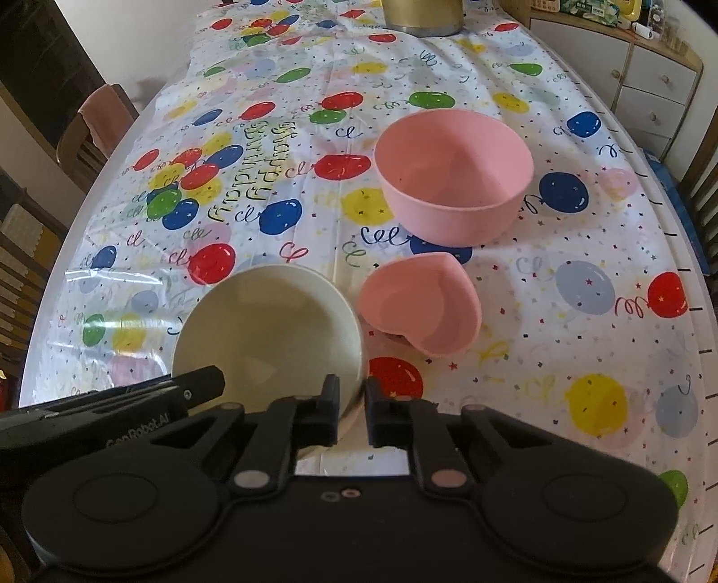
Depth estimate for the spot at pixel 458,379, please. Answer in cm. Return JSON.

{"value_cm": 19.6}

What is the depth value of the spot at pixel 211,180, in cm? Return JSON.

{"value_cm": 32.3}

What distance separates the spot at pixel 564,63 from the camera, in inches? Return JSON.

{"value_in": 13.2}

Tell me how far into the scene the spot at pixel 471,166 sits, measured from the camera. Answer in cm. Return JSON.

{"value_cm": 25.5}

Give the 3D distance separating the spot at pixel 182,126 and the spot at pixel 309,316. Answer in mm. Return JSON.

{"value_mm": 426}

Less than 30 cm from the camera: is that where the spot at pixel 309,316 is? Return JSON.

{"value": true}

